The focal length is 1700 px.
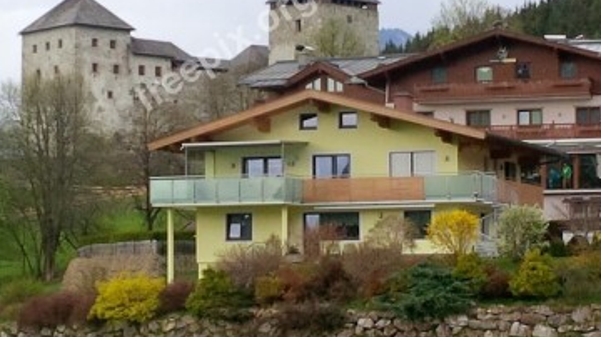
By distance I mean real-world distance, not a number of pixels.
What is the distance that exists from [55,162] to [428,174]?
91.4ft

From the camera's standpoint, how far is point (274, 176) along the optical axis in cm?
5460

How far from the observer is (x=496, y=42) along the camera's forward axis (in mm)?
70735

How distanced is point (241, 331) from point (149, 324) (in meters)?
3.13

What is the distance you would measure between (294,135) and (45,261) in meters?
23.1

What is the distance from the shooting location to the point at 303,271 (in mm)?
47226

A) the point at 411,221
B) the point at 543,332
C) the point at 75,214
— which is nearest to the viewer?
the point at 543,332

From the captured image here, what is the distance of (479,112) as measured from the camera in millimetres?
70692

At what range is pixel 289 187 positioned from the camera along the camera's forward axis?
53.5 meters

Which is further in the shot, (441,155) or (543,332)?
(441,155)

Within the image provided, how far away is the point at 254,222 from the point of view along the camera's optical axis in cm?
5441

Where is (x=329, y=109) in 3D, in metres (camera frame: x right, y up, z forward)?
(0.94, 1.91, 54.97)

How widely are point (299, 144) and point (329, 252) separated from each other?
23.2 ft

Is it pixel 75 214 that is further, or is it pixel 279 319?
pixel 75 214

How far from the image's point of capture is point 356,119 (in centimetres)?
5506

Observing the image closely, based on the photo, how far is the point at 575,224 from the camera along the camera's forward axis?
56133 mm

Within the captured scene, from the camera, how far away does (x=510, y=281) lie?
4540cm

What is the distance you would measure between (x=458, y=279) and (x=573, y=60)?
26614 millimetres

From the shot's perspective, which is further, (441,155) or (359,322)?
(441,155)

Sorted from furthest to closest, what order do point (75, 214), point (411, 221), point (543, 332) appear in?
1. point (75, 214)
2. point (411, 221)
3. point (543, 332)

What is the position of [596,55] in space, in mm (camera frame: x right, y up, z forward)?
(12028, 4578, 69336)

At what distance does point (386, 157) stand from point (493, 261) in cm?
713

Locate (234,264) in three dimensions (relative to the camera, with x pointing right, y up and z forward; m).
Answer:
(-1.88, -2.73, 48.59)
